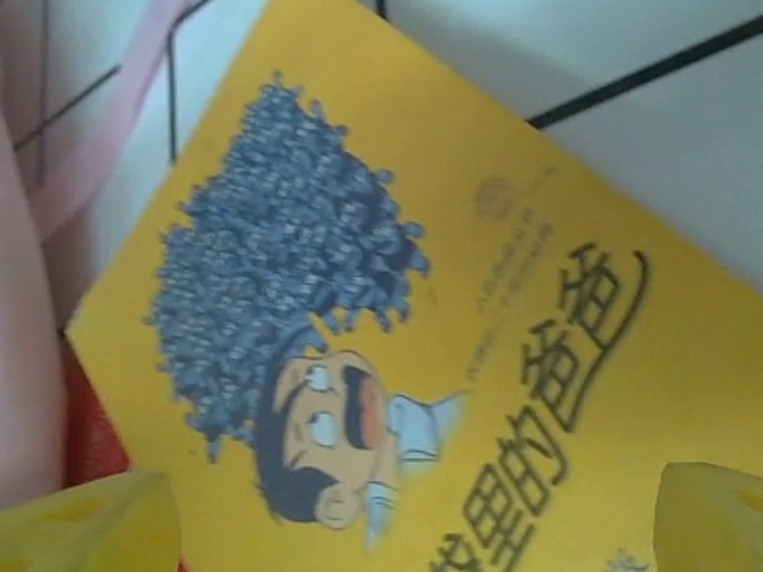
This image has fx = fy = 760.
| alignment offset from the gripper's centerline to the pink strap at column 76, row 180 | Left by 135 mm, down by 49 mm. |
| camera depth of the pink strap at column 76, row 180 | 310 mm. |
